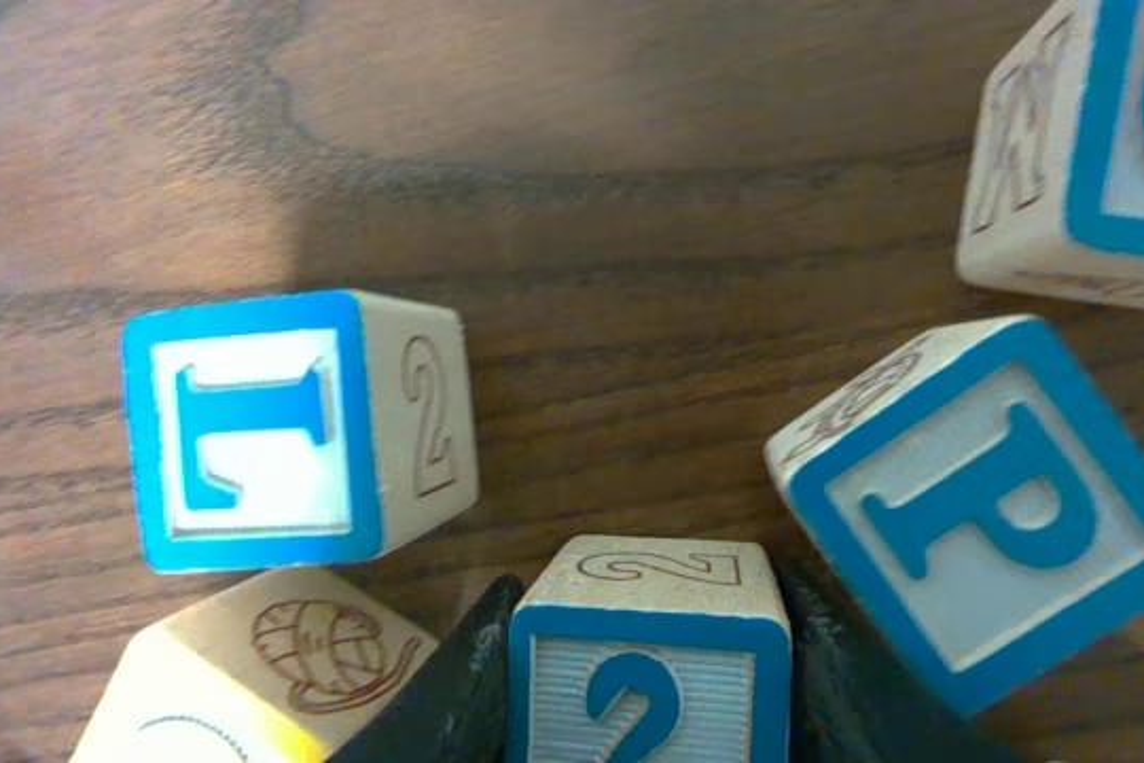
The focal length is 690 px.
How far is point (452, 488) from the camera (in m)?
0.095
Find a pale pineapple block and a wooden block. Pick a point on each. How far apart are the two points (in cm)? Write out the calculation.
Pale pineapple block: pixel (253, 679), depth ~ 8.0 cm
Wooden block: pixel (649, 626), depth ~ 7.2 cm
Difference in the image plane ~ 4.7 cm
Depth difference = 8.0 - 7.2 = 0.8 cm
Straight-line distance = sqrt(difference in the image plane**2 + depth difference**2) = sqrt(4.7**2 + 0.8**2) = 4.8 cm
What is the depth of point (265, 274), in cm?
10.9
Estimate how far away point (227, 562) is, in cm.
7.7
